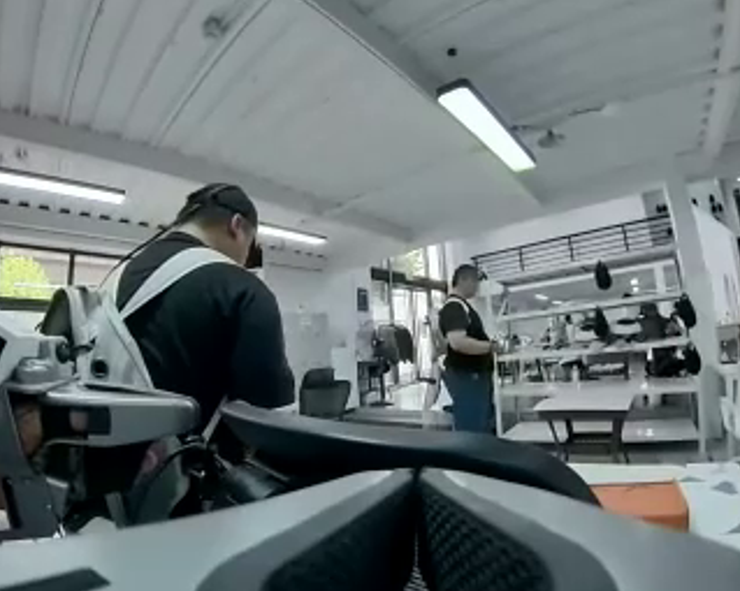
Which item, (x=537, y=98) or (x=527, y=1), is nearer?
(x=527, y=1)

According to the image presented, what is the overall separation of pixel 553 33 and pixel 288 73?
5.269 feet

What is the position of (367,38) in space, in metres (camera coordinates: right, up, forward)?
(-0.048, 1.312, 1.572)

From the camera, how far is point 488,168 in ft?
10.76

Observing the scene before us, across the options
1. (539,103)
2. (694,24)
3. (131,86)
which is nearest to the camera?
(694,24)

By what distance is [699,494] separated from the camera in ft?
1.68

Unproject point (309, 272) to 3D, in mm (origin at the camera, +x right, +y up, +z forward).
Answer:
(-943, 361, 5478)

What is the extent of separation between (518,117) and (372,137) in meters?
1.19

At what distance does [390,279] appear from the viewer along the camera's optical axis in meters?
5.42

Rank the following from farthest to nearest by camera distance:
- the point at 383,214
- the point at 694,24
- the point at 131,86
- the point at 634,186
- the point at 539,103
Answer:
the point at 383,214 > the point at 634,186 > the point at 539,103 > the point at 131,86 > the point at 694,24

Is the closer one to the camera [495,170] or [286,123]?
[286,123]

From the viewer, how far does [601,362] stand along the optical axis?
3.46 m

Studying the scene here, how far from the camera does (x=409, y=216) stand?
14.996 feet

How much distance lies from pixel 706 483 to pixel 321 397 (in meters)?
2.62

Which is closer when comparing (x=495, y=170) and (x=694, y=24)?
(x=694, y=24)

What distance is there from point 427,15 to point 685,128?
2.58 m

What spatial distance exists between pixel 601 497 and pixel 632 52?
8.267 ft

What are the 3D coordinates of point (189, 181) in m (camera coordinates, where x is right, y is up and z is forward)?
(-1.594, 0.984, 2.894)

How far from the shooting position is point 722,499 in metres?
0.46

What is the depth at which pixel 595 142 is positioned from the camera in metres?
2.67

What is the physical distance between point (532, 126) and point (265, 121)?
6.853 ft

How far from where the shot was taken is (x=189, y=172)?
2.87 metres

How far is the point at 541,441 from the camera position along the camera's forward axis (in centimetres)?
302.6
